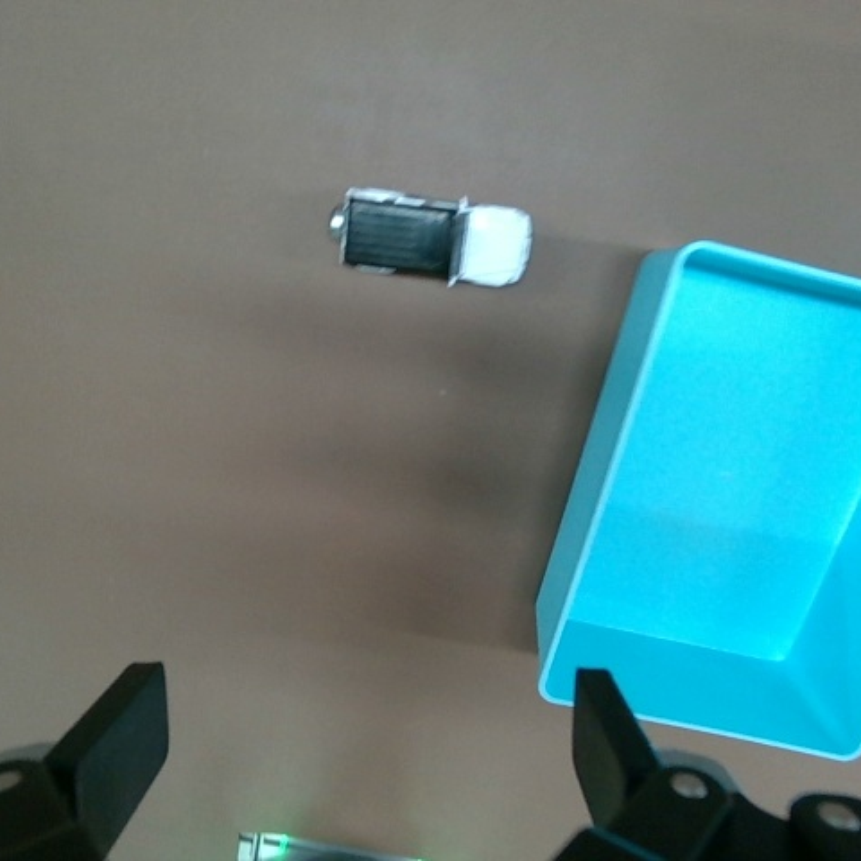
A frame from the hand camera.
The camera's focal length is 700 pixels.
**Question:** Before grasping the jeep @ (433,239), should you move the gripper right? Yes or no?
**Answer:** Yes.

**Question:** In the direction the gripper is pointing, how far off is the jeep @ (433,239) (cm)?
**Answer:** Approx. 30.3 centimeters.

